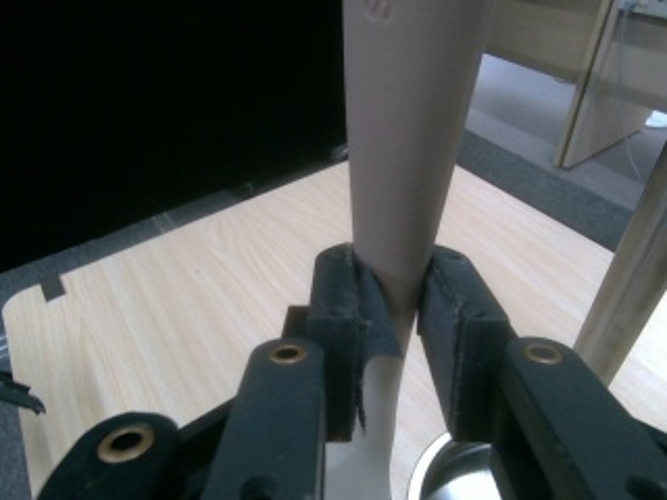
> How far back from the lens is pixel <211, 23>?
0.705 m or so.
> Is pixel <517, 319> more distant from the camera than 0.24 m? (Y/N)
Y
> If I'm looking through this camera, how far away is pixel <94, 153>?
Pixel <94, 153> sits about 0.739 m away.
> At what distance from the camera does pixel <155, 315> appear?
0.480 m or so.
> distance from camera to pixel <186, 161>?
Roughly 0.804 m from the viewpoint.
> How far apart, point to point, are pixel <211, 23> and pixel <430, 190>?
My estimate is 0.744 m.
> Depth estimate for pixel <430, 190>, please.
0.077 m.
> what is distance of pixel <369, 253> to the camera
0.090 m, roughly.
